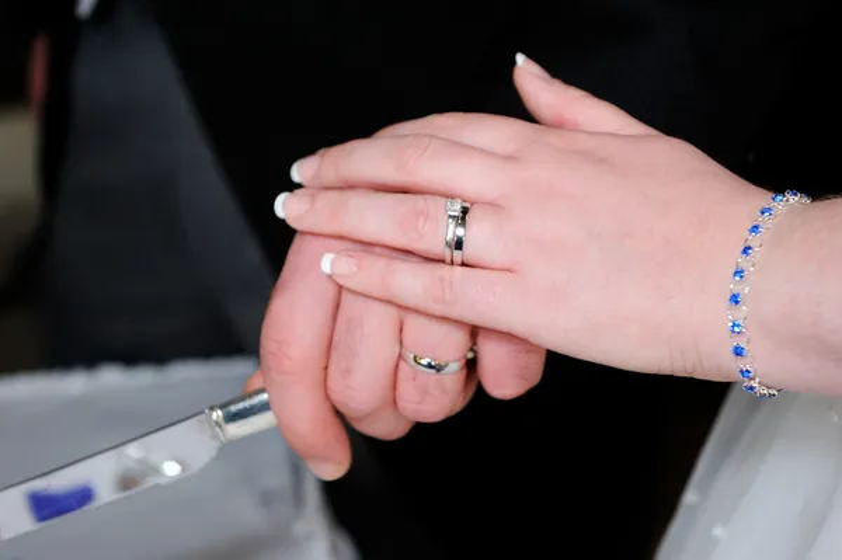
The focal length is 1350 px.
real length of the wedding ring seen at (x=435, y=364)? Reply in plain English.
Physically, the wedding ring seen at (x=435, y=364) is about 23mm in length.

Please work out how wide the gemstone bracelet is. Reply in plain English.
The breadth of the gemstone bracelet is about 6mm.

depth of the gemstone bracelet
Reply in plain English.
From where the picture was taken, the gemstone bracelet is about 400mm away.

